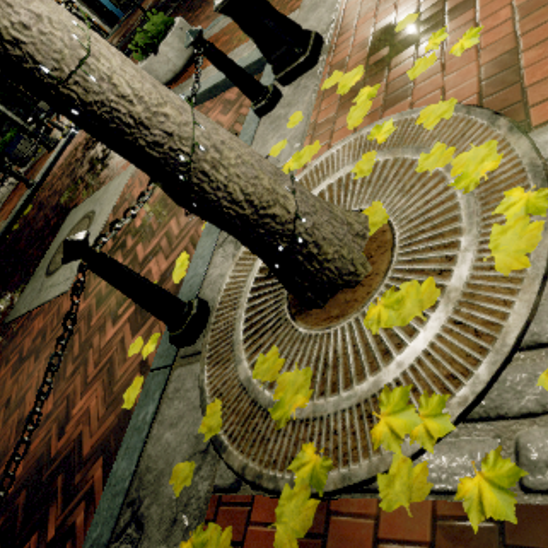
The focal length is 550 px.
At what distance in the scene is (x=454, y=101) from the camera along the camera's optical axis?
2.50m

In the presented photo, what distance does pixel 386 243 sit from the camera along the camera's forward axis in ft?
7.70

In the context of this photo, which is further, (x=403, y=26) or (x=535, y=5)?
(x=403, y=26)

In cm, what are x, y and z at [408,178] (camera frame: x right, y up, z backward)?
(60, 44, -246)

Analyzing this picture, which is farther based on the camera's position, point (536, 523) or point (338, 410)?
point (338, 410)

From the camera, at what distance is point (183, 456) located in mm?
2637

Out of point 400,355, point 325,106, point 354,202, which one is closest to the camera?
point 400,355

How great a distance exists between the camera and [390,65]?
10.5ft

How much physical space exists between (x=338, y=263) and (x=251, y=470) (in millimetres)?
861

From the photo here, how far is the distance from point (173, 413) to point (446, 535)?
5.17 feet

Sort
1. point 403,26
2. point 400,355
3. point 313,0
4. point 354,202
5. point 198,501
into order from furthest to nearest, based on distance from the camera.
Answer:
point 313,0
point 403,26
point 354,202
point 198,501
point 400,355

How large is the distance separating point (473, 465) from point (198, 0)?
1263cm

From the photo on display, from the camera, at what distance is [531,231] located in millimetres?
1840

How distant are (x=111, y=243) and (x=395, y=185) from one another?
412cm

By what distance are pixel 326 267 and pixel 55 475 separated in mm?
2633

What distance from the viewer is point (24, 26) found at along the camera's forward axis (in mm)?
1586

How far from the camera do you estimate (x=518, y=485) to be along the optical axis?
5.04 ft

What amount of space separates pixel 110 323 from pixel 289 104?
233cm

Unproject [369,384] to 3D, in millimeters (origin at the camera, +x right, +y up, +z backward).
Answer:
(324, -364, -2035)

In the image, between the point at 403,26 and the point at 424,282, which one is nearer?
the point at 424,282

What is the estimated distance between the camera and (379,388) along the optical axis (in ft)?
6.54

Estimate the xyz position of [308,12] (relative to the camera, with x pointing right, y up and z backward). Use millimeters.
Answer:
(325, 2488, -4867)

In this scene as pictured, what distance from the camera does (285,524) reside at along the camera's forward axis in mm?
1996
